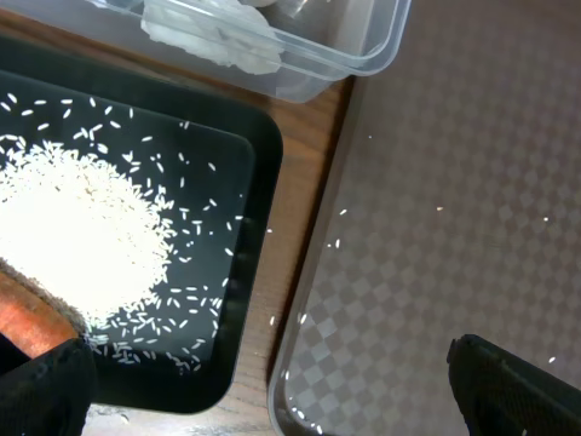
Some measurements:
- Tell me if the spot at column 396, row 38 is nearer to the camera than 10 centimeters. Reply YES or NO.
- NO
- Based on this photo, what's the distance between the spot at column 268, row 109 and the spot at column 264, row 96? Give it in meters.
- Roughly 0.010 meters.
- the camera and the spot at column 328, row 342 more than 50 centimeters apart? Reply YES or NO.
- NO
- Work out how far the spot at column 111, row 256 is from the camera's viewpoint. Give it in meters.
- The depth is 0.249 meters.
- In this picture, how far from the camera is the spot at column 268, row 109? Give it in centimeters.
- Its depth is about 28.1 centimeters.
